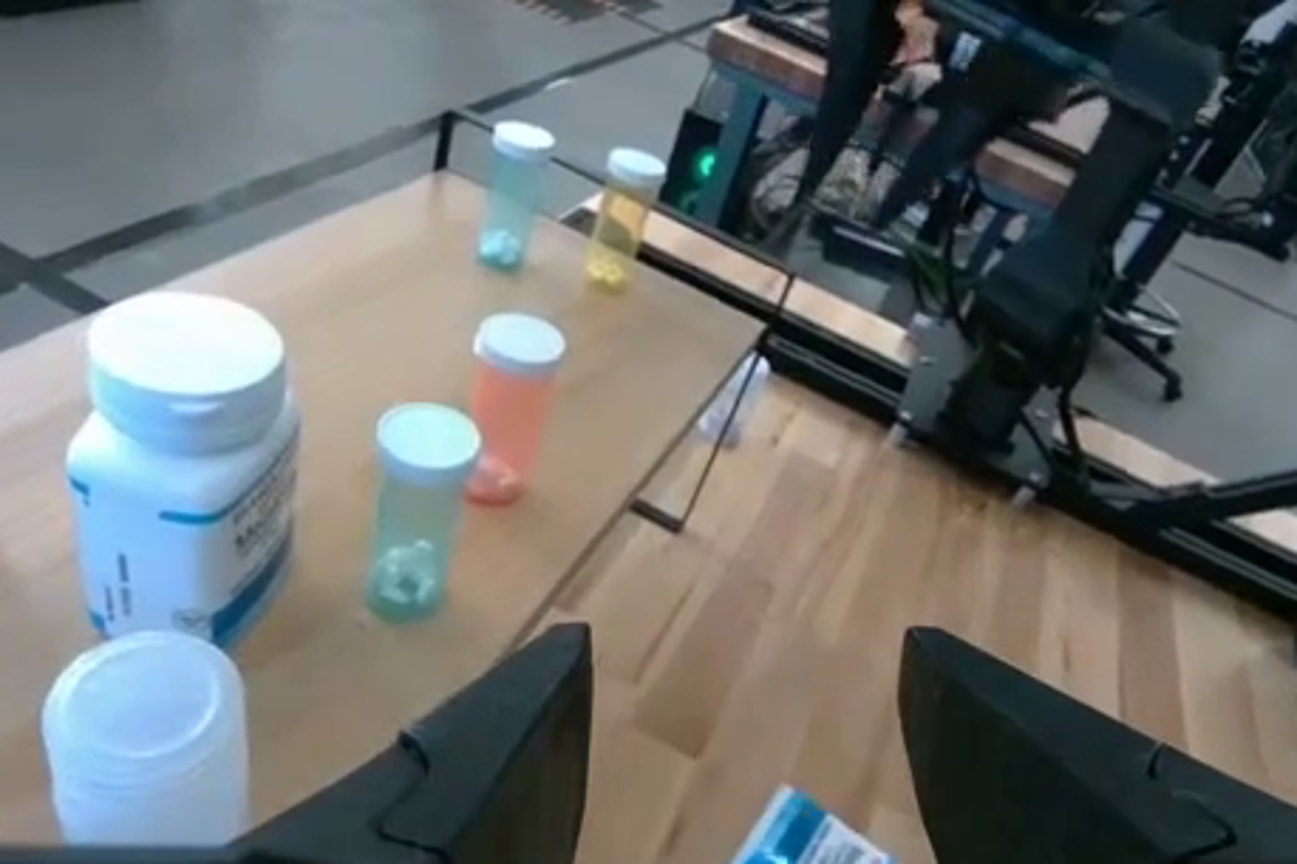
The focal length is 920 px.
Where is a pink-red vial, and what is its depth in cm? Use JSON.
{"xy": [511, 406], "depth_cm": 28.9}
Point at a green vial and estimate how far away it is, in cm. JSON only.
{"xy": [423, 505], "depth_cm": 23.8}
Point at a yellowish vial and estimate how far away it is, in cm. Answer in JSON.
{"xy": [632, 211], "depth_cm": 42.9}
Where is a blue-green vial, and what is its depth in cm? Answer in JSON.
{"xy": [519, 188], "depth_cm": 41.5}
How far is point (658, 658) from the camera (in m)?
0.483
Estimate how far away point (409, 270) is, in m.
0.410
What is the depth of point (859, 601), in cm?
56.4
